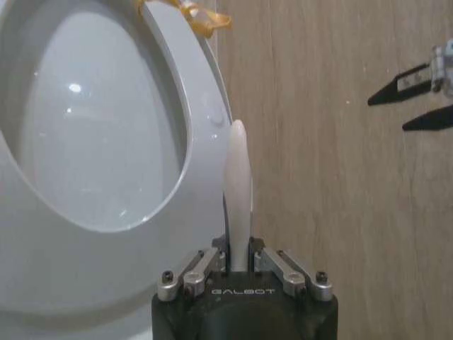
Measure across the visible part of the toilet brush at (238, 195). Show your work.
Real size ≈ 2.0 cm
Edges: (224, 195), (251, 195)
Apparent size = 251 − 224 = 27 px
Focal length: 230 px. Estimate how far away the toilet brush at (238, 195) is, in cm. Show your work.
Distance from the camera = focal length × real size ÷ apparent size = 230 × 2.0 ÷ 27 = 17.0 cm
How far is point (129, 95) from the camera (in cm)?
35.8
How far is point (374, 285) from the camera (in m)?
0.48
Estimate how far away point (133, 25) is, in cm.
38.2
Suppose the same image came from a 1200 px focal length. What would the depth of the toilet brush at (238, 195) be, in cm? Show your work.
Distance from the camera = focal length × real size ÷ apparent size = 1200 × 2.0 ÷ 27 = 88.9 cm
